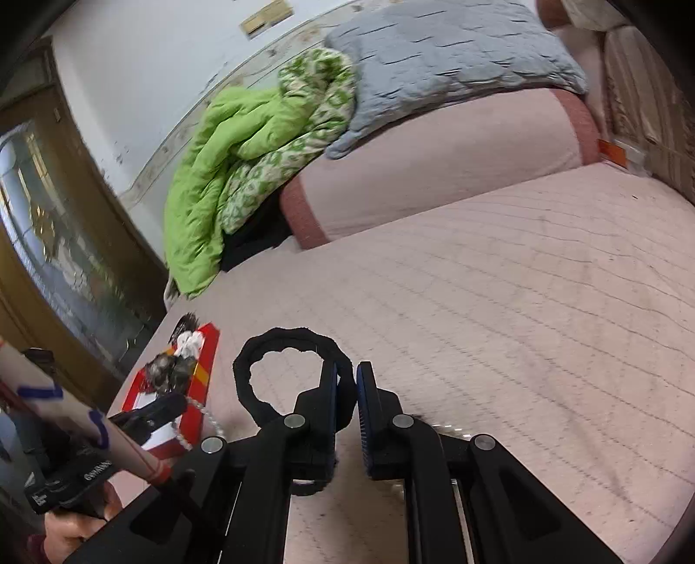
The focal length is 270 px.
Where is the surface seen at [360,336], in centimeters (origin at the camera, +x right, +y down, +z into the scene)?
(2.0, 4.3, 30.5)

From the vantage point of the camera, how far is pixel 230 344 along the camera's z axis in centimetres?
43.1

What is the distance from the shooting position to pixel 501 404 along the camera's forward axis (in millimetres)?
171

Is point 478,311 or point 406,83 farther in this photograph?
point 406,83

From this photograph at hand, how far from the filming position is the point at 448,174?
17.88 inches

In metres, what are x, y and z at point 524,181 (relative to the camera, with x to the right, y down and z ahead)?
(0.365, -0.238, 0.406)

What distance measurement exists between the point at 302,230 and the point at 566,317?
1.840 ft

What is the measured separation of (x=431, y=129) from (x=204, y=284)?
705 mm

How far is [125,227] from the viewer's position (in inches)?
36.65

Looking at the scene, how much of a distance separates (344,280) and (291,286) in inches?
4.74

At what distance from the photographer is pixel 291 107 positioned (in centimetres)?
47.0

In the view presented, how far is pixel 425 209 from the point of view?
507mm

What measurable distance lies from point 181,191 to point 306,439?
0.875 meters

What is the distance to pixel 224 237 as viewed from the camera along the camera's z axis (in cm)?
72.7

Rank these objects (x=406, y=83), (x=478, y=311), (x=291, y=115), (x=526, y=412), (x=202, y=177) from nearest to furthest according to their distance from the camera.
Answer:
(x=526, y=412), (x=478, y=311), (x=406, y=83), (x=291, y=115), (x=202, y=177)

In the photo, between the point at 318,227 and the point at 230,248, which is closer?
the point at 318,227

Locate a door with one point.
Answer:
(57,243)

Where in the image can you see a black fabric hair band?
(261, 360)

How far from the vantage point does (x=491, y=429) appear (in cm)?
16.1
